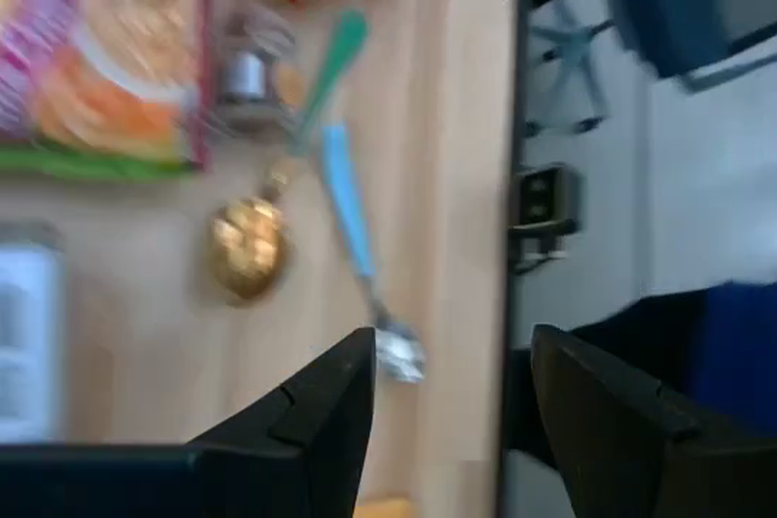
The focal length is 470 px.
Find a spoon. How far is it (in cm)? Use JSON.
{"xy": [399, 350], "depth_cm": 26.9}
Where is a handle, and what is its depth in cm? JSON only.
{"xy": [338, 160], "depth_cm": 26.4}
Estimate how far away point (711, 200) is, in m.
2.44
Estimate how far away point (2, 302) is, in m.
0.15
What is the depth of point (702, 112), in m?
2.48
